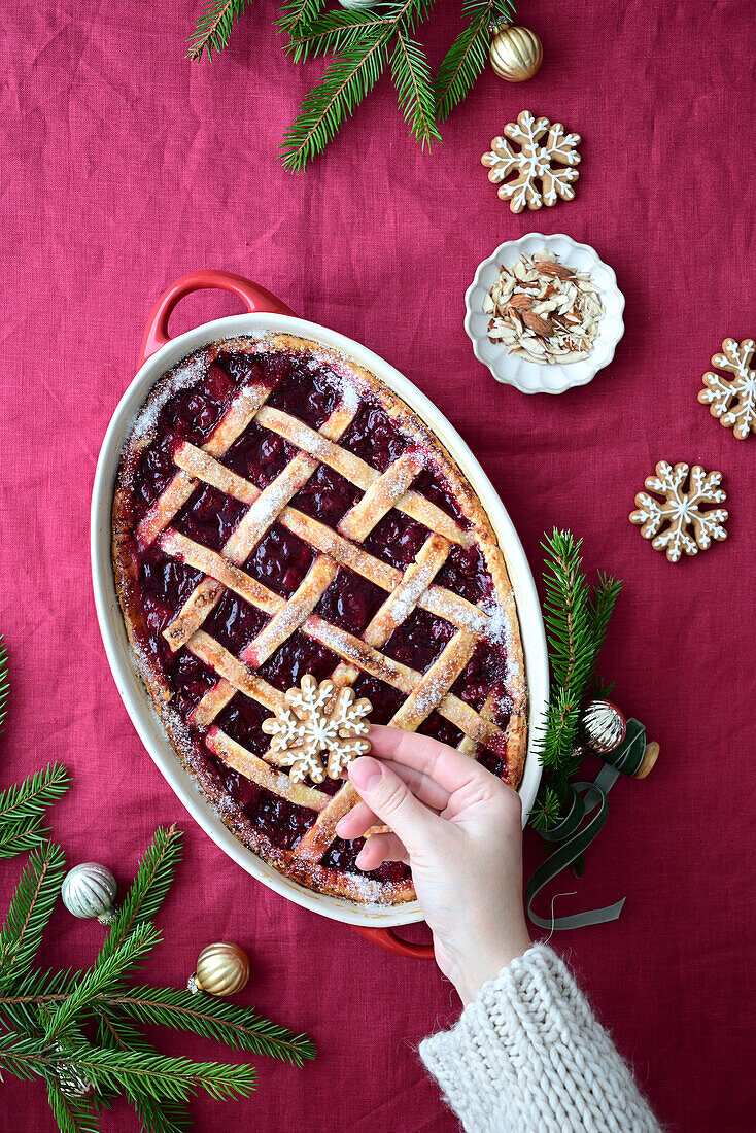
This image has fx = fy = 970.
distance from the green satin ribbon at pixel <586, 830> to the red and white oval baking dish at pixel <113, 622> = 261 millimetres
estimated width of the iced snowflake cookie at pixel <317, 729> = 56 millimetres
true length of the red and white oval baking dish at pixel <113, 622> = 348 millimetres
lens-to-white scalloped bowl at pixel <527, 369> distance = 508 millimetres
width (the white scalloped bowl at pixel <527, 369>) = 83 millimetres
